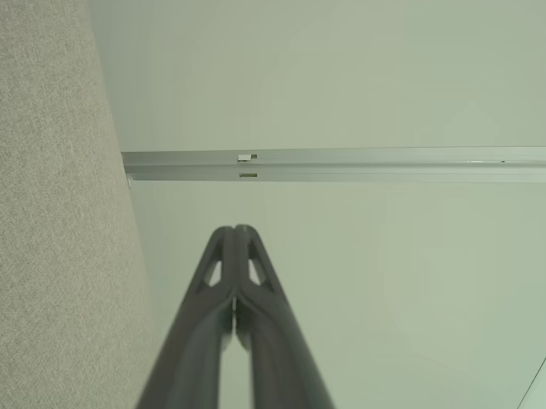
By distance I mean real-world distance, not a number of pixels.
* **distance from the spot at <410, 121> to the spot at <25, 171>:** 59.6cm.
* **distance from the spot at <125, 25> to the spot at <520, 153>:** 70.1cm.
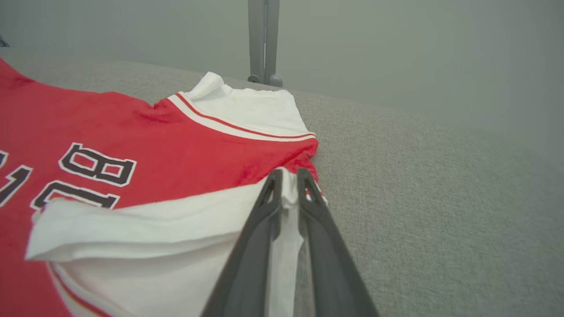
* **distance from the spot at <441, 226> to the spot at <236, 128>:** 18.9cm.
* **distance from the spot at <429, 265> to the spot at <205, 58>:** 62.8cm.
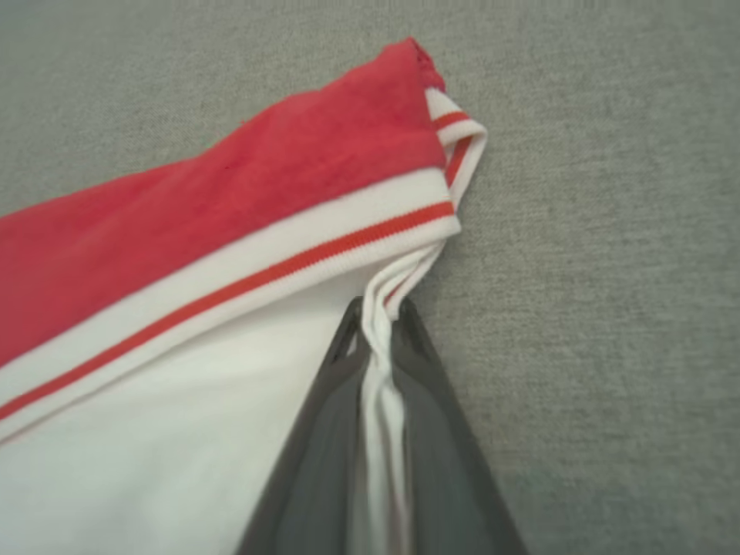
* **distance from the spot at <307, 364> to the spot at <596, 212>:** 8.3cm.
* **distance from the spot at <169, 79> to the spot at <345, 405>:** 16.7cm.
